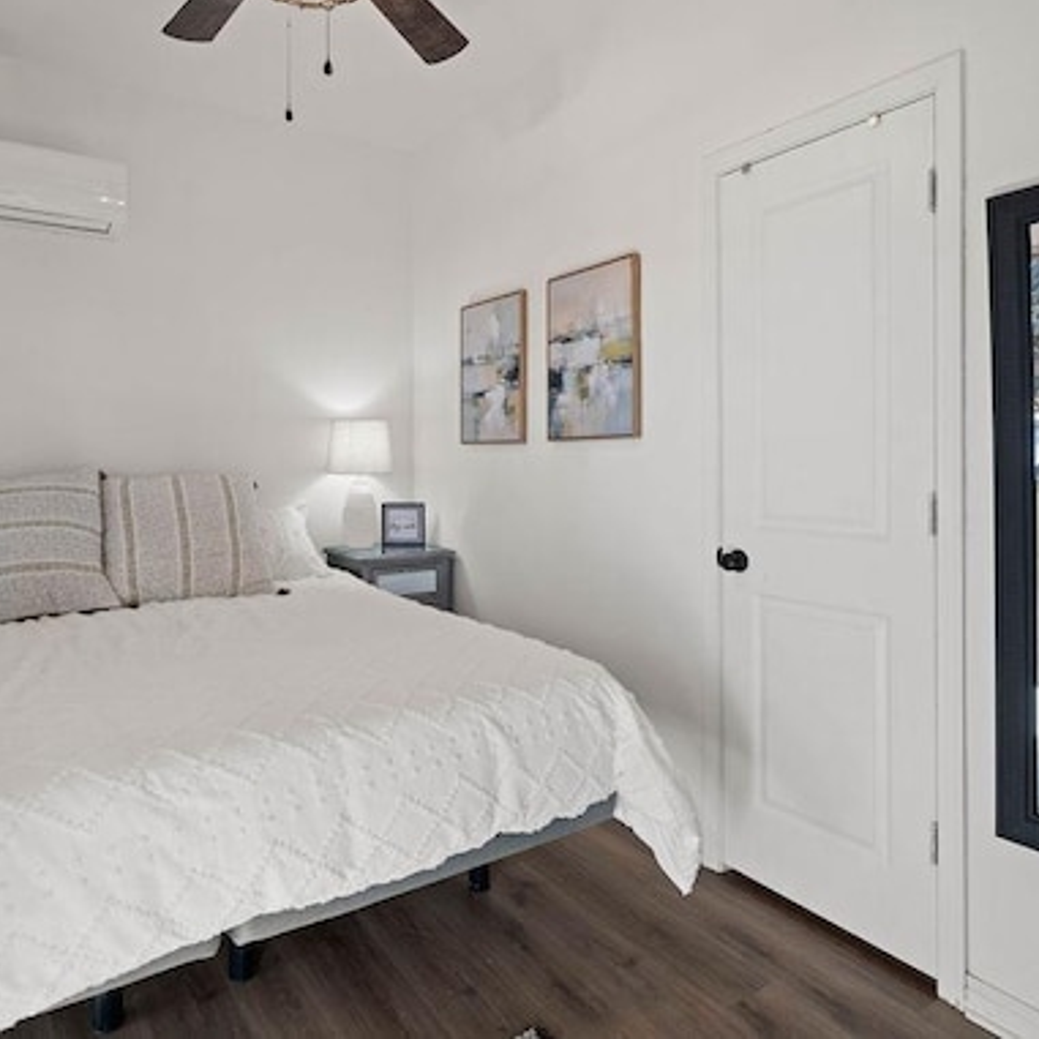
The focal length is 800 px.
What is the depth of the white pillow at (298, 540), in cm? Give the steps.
Endpoints: (282, 506), (300, 580)
True span ≈ 30.7 cm
Span in pixels = √((300 − 282)² + (580 − 506)²) = 76 px
Depth = focal length × true span / span in pixels = 800 × 30.7 / 76 = 323.2 cm
